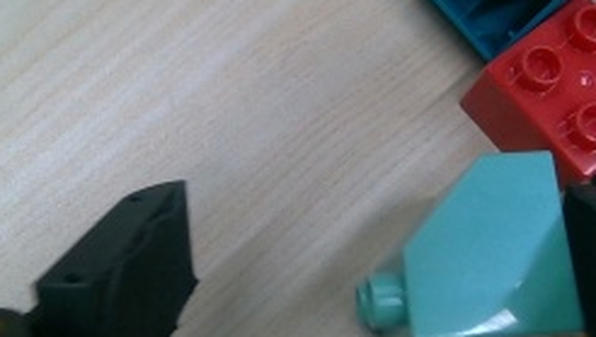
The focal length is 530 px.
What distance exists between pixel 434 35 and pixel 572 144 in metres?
0.046

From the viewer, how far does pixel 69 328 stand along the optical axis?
0.066 m

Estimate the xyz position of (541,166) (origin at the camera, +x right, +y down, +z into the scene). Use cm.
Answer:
(4.0, 0.0, 8.4)

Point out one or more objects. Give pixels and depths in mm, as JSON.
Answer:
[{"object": "red brick", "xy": [577, 86], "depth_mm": 109}, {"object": "pale teal slope brick", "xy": [480, 255], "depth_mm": 81}]

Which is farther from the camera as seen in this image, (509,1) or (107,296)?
(509,1)

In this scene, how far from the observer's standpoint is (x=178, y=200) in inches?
3.55

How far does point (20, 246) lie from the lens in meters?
0.119

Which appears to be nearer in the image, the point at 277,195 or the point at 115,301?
the point at 115,301

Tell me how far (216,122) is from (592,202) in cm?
8.3

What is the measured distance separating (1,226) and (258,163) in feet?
0.192

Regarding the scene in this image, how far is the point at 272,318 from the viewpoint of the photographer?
0.373ft

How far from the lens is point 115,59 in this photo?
13.2cm

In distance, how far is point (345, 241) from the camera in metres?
0.119

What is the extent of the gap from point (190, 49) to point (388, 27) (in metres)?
0.050

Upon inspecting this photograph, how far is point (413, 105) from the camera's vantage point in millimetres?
128

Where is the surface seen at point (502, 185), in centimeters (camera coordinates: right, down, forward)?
(3.3, 0.3, 8.4)

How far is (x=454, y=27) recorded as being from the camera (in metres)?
0.135
